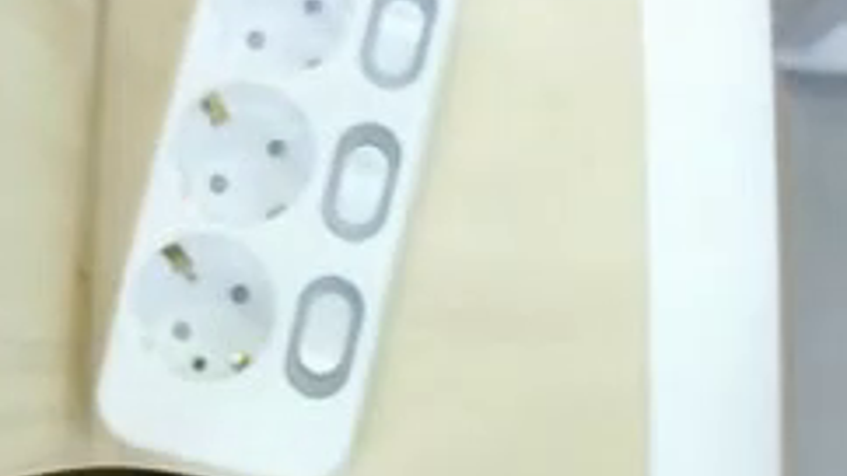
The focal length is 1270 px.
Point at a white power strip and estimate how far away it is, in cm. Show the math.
Location: (295, 145)
Edges: (166, 119), (417, 182)
Size in the image = √((417 - 166)² + (182 - 119)²) = 259 px
Real size ≈ 7.0 cm
Depth = focal length · real size / size in the image = 1270 · 7.0 / 259 = 34.3 cm
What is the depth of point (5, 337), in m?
0.280
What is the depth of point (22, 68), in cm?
28.7
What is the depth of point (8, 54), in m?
0.272
